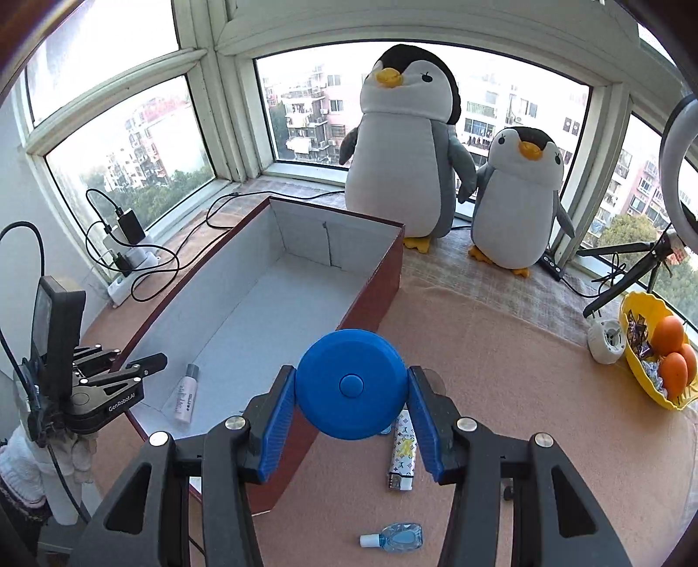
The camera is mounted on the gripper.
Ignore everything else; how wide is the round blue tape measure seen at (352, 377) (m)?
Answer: 0.047 m
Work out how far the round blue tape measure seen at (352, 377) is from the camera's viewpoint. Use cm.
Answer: 10.7 cm
